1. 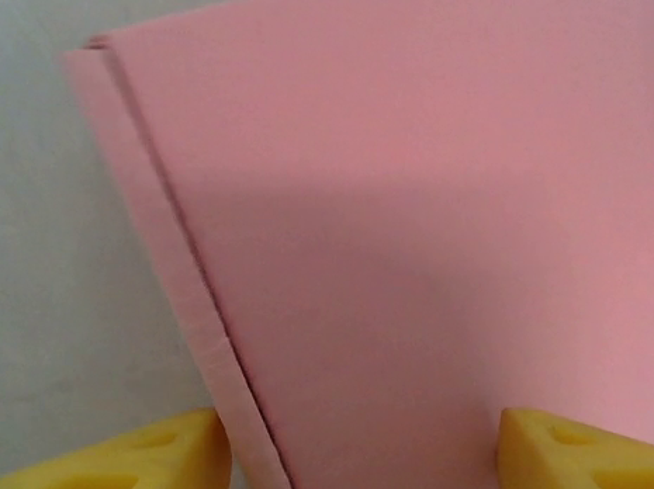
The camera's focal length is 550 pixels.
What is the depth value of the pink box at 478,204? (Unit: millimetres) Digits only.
93

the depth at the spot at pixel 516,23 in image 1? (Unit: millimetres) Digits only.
98

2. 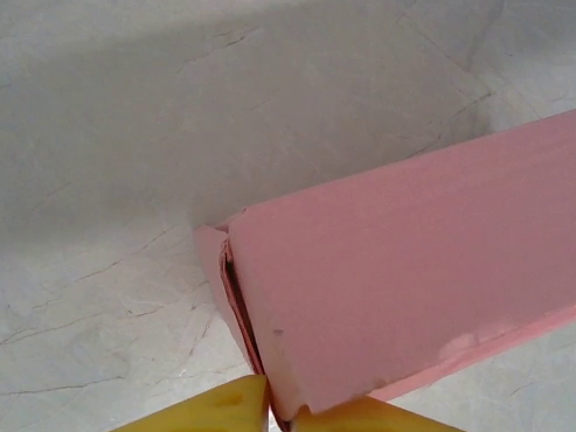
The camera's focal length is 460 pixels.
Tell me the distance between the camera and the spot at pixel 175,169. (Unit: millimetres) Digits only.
183

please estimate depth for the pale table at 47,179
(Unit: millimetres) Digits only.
168

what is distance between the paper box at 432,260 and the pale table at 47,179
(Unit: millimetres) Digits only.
144

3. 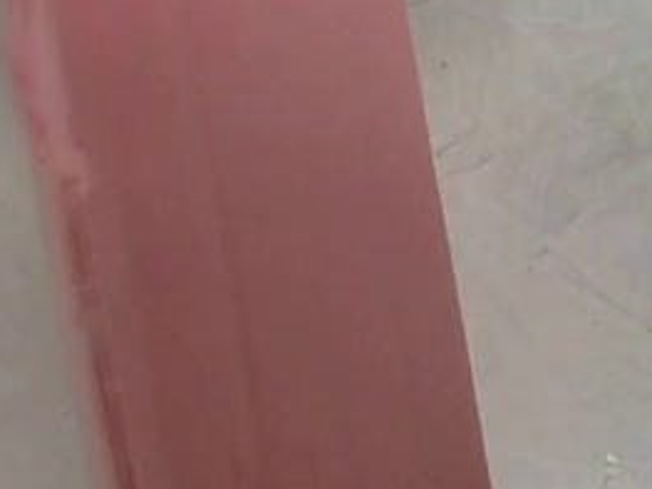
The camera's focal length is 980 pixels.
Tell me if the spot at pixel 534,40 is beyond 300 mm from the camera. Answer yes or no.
no

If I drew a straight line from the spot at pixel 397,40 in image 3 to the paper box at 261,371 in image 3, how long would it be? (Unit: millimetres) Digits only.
37

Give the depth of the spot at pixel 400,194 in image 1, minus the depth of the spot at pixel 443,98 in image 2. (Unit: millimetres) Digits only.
-131

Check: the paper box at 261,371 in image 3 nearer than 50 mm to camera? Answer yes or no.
no

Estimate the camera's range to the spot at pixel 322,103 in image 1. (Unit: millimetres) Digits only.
86

